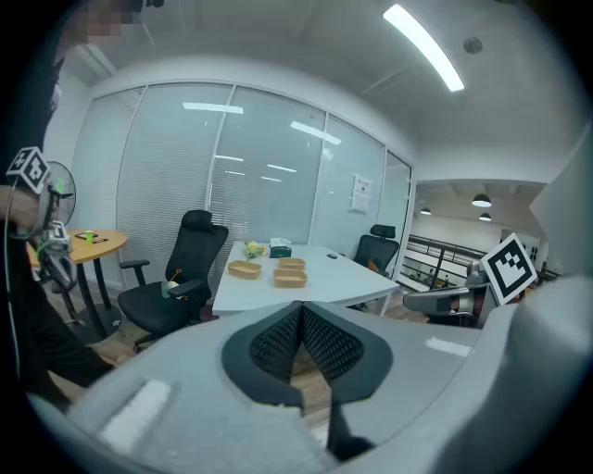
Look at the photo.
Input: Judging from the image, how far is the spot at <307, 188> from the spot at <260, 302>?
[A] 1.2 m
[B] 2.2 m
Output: A
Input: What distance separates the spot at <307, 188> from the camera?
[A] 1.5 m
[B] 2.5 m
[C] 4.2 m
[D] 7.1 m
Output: A
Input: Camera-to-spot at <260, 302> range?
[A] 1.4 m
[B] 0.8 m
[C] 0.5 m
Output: C
